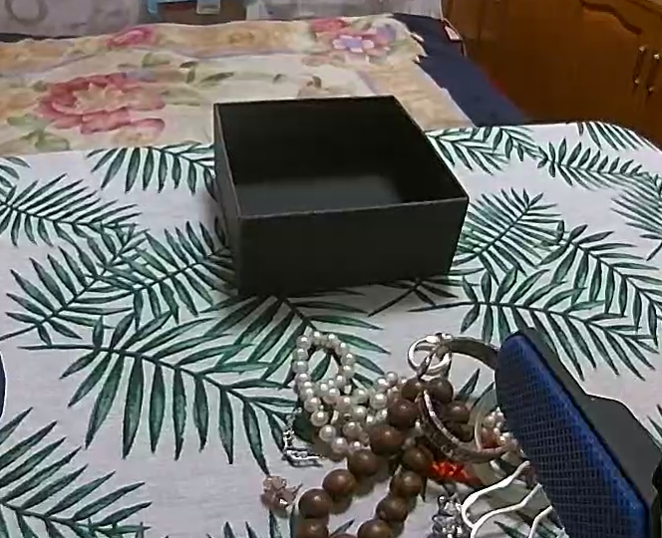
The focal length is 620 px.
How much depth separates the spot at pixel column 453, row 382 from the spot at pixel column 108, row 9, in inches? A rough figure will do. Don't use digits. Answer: sixty-four inches
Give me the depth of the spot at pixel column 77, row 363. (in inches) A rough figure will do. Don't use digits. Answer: eleven inches
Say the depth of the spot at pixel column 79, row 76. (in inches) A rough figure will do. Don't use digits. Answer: forty-eight inches
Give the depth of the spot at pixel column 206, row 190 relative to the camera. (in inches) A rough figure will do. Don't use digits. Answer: sixteen inches
